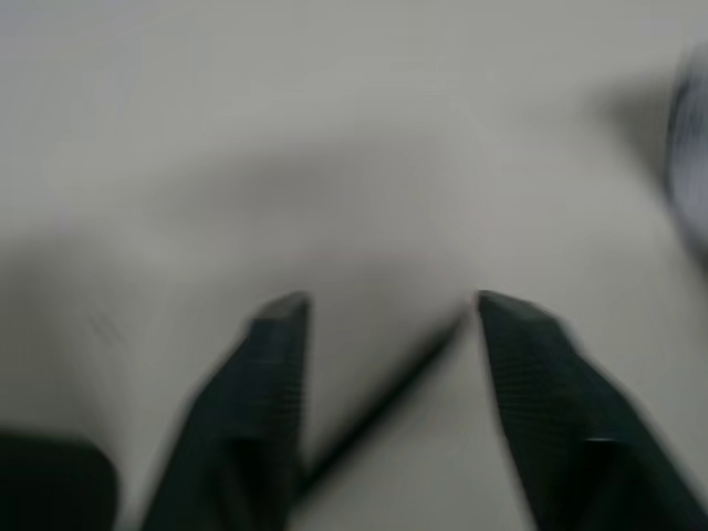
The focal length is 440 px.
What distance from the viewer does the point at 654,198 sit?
17.8 centimetres

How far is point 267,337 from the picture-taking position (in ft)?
0.244

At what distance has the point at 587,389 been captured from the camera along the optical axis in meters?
0.066

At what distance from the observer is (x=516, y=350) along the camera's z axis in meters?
0.080

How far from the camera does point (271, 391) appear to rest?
0.216 feet

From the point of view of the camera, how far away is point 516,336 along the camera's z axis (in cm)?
8.1

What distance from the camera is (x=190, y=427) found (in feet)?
0.209

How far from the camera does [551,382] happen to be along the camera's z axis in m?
0.068

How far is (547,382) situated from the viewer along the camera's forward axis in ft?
0.226
